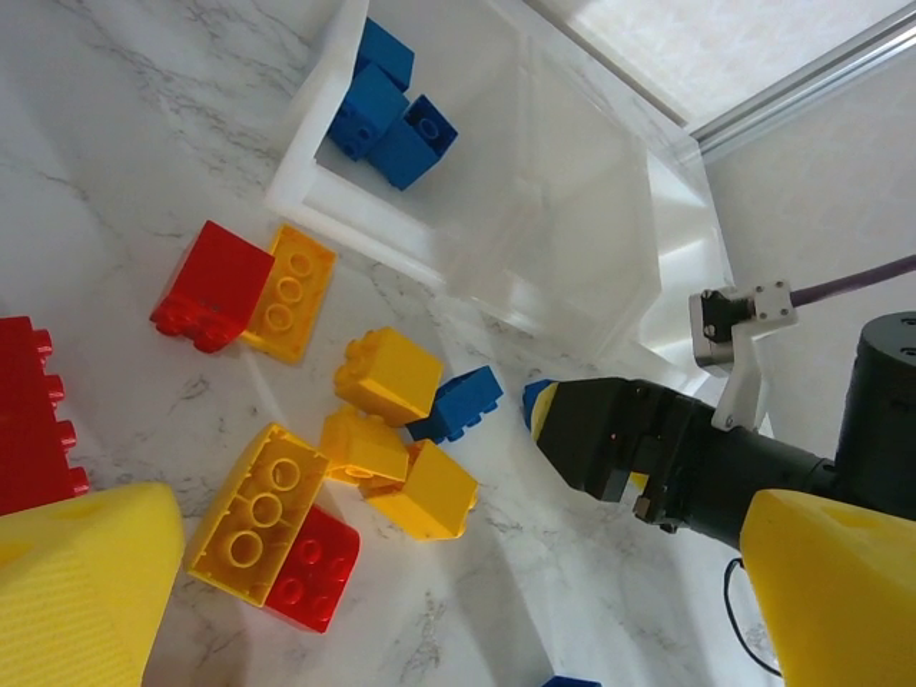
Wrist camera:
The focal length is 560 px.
Query: A robot must accept the correct claim about distance to the camera. Which does it accept: the yellow brick at (246, 533) is nearer or the blue brick at (374, 106) is nearer?
Result: The yellow brick is nearer.
Query: Suppose a sound pulse were emitted from the camera. Which would it hit sooner, the blue brick at (374, 106) or the yellow brick at (246, 533)?
Result: The yellow brick.
Query: Is the list [the blue brick at (374, 106), the red lego at (208, 304)] already sorted by image x from largest to smallest, with x growing rightward?
Result: Yes.
Query: If the red lego at (208, 304) were knocked directly away from the blue brick at (374, 106), would it slide toward the right or left edge of the picture?
Result: Left.
Query: Rotate this image 180 degrees: would the red lego at (208, 304) then appear lower than the yellow brick at (246, 533)?
Result: Yes.
Query: If a printer prints this photo starting from its top edge, which of the blue brick at (374, 106) or the red lego at (208, 304) gets printed first?
Result: The blue brick.
